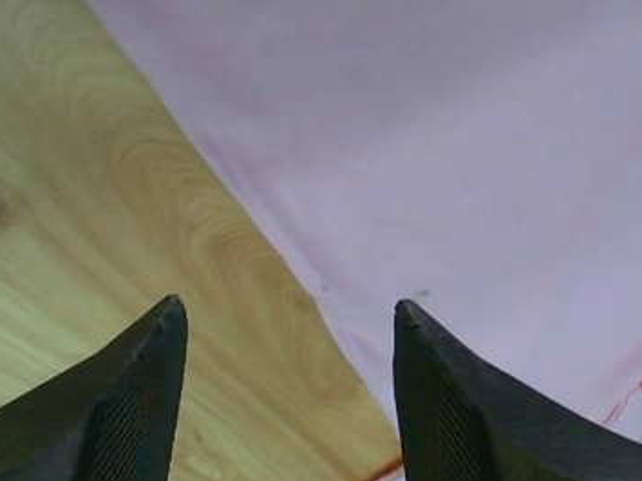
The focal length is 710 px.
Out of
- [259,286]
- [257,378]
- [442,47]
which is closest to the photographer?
[442,47]

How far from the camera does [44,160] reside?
7.88 inches

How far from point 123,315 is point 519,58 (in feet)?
0.543

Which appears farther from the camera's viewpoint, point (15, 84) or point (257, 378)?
point (257, 378)

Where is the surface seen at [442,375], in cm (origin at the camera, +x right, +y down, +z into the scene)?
(1.7, 1.9, 10.3)

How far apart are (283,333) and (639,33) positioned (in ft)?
0.576

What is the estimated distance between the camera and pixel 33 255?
0.740 ft

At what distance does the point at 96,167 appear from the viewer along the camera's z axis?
208 millimetres

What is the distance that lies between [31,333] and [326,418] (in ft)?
0.551

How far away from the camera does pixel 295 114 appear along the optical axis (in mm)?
217

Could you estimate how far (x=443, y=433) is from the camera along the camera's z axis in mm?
100

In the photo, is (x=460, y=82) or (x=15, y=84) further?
(x=460, y=82)

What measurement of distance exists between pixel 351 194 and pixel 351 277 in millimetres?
47

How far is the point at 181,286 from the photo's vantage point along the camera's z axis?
25.9 centimetres

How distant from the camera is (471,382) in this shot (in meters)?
0.101

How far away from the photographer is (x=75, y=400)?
9.1 cm

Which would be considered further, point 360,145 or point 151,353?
point 360,145

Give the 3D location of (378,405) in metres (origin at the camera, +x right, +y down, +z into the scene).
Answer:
(0.030, 0.087, 0.375)

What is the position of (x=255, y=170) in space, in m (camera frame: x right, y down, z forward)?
(-0.021, -0.023, 0.229)

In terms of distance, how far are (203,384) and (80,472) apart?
23.7 centimetres

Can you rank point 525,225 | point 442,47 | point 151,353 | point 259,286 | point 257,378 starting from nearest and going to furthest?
point 151,353
point 442,47
point 259,286
point 525,225
point 257,378

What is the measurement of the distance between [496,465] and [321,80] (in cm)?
15.3

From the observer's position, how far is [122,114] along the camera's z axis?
0.198m
